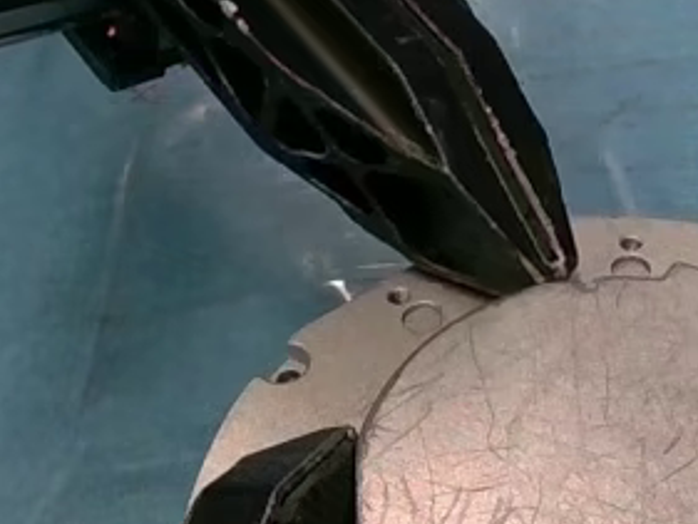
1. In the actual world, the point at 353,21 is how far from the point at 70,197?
9.9 centimeters.
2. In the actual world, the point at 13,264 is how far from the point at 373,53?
9.7 centimeters.
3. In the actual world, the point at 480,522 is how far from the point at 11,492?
8.3 centimeters.
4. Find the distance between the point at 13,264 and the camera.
18.5 centimeters.
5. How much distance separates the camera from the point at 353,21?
11.4 centimeters.
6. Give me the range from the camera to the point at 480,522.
8.8 centimeters.
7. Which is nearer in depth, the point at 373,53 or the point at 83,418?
The point at 373,53.
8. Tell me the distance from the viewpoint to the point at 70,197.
19.7 centimeters.
